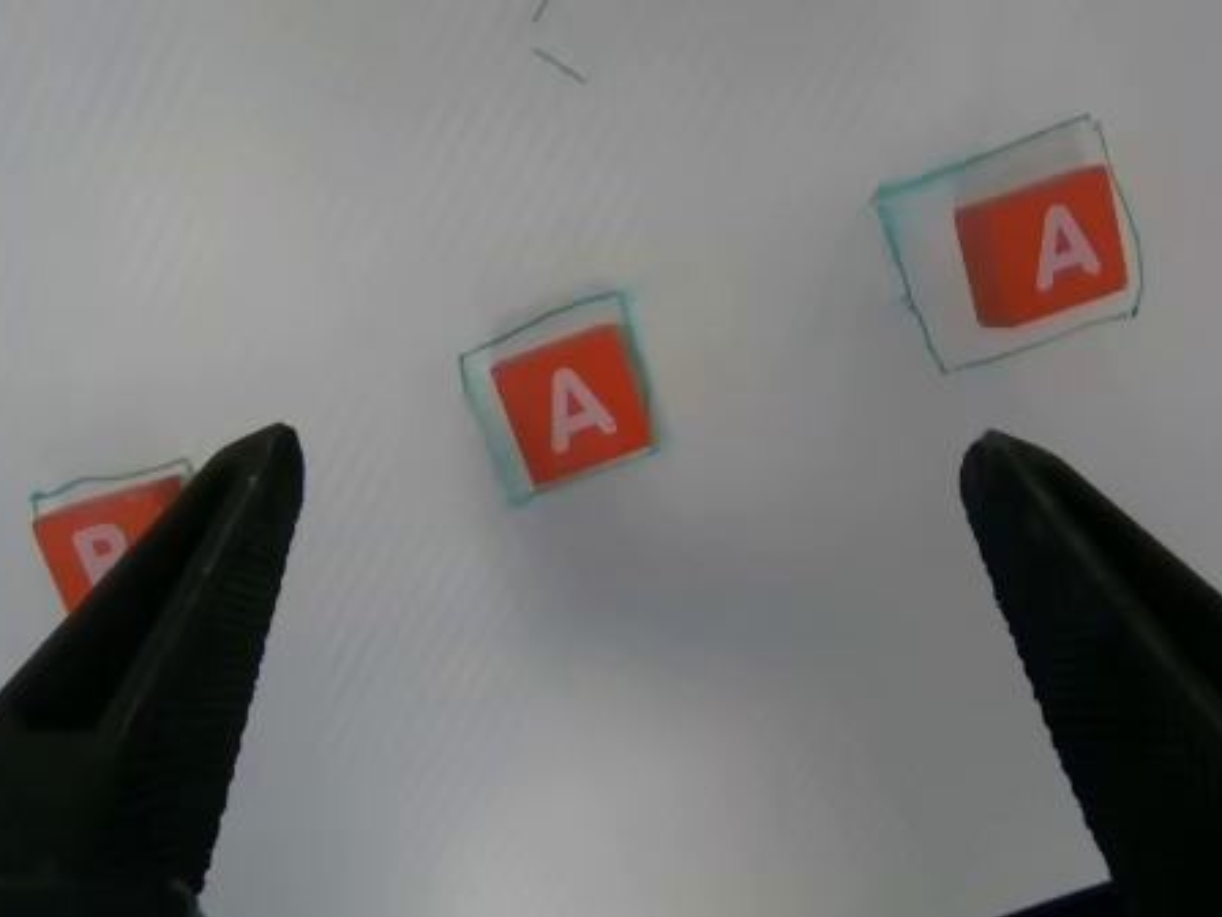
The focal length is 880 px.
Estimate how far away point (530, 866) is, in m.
0.239
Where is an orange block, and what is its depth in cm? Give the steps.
Pixel: (1043, 244)
Endpoints: (1024, 189), (1064, 308)
Span in pixels = sqrt((1064 - 1024)^2 + (308 - 189)^2) = 126 px
Physical span: about 2.9 cm
Distance = focal length * physical span / span in pixels = 880 * 2.9 / 126 = 20.3 cm
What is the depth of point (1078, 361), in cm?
22.1
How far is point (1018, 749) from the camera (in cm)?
24.1
